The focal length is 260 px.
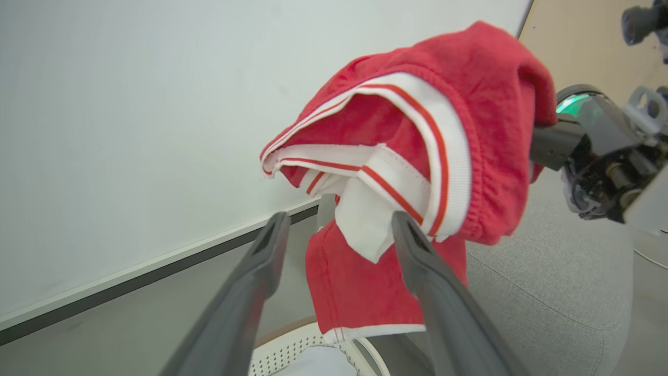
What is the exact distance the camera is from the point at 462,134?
119 mm

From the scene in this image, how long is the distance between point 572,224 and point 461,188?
43.7 cm

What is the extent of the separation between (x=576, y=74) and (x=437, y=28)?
22.51 inches

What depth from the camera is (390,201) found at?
0.134 metres

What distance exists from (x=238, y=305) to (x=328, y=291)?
0.143 m

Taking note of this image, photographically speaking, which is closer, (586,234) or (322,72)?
(586,234)

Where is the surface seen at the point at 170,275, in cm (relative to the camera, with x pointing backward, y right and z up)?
(-65.7, -43.0, -20.1)

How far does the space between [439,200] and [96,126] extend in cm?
55.0

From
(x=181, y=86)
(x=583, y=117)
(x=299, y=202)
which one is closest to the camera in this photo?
(x=583, y=117)

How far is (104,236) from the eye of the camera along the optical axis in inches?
19.46

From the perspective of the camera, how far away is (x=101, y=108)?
40.5 cm

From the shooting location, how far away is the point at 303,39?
58.1 centimetres

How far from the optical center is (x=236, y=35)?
0.488 m

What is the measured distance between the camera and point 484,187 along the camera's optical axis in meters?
0.119

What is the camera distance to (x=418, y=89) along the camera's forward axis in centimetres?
12.3

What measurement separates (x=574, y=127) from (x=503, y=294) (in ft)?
0.929

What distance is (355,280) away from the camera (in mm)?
189

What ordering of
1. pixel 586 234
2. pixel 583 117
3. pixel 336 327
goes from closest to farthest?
pixel 583 117, pixel 336 327, pixel 586 234

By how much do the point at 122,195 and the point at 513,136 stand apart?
0.620m

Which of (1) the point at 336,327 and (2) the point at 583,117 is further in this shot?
(1) the point at 336,327

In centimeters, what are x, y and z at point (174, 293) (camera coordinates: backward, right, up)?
(-62.2, -39.9, -23.3)

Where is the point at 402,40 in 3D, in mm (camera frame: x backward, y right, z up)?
(-784, 212, 496)
